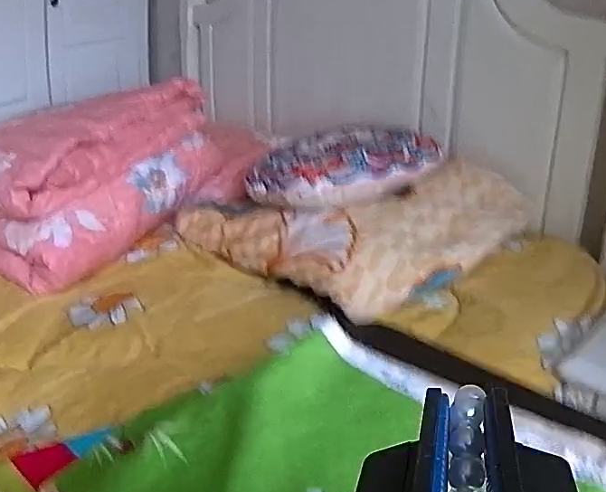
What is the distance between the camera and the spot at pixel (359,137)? Depth: 110.1 centimetres.
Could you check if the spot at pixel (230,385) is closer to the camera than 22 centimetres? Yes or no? no
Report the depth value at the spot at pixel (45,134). It's 106.1 centimetres away.
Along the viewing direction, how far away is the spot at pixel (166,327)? I'd estimate 84.4 centimetres.
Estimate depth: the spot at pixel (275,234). It's 96.5 centimetres away.
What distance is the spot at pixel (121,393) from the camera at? Approximately 69.7 centimetres.
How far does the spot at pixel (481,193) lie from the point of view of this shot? Looks like 99.1 centimetres.
